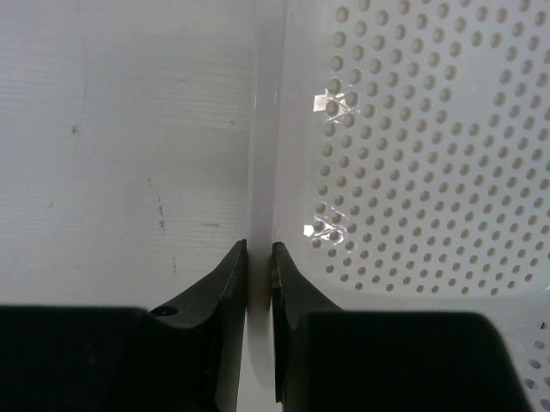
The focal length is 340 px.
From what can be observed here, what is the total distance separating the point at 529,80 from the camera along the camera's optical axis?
186 millimetres

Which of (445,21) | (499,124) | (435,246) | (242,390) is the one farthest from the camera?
(242,390)

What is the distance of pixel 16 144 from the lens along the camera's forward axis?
0.628 feet

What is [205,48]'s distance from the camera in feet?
0.584

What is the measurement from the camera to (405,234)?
225mm

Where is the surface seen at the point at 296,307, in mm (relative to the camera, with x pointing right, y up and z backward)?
(5, -22, -78)

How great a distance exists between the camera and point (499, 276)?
0.802ft

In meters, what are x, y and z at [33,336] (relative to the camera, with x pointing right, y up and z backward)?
(-0.023, -0.012, -0.032)

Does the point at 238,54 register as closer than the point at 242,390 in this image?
Yes

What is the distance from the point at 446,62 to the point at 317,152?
0.275 ft

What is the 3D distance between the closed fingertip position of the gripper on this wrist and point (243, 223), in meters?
0.064

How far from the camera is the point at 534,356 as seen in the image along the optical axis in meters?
0.256

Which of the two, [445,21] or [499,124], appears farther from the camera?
[499,124]

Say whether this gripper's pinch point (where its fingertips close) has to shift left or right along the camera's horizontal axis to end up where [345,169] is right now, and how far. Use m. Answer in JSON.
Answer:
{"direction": "right", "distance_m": 0.049}

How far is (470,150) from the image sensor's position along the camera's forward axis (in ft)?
0.671

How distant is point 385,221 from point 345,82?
0.301 feet

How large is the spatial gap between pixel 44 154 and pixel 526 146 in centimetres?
28.9

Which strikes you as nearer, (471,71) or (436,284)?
(471,71)

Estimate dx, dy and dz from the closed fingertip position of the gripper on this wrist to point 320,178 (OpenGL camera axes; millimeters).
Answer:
(34, 36, -56)

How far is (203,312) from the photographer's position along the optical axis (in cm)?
7.3

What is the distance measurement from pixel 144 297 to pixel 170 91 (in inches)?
5.34

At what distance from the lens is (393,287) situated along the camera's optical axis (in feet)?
0.782

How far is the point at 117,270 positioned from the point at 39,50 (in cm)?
13.4

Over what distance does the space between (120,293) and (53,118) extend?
4.57 inches

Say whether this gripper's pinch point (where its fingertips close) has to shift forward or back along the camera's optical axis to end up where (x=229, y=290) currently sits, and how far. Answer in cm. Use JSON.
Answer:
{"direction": "back", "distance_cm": 5.9}

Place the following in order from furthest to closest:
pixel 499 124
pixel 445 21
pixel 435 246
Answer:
pixel 435 246 > pixel 499 124 > pixel 445 21

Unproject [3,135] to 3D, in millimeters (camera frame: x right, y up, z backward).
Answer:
(-154, 43, -189)
